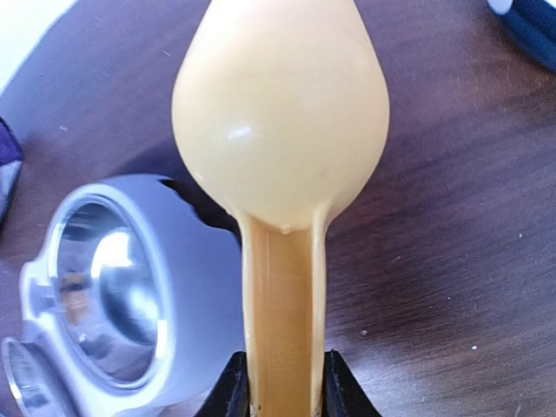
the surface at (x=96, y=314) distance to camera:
17 cm.
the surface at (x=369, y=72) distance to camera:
7 cm.
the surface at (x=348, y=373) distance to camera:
7 cm.
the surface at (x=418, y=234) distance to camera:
14 cm.
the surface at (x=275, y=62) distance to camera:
7 cm.
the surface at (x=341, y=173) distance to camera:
8 cm.
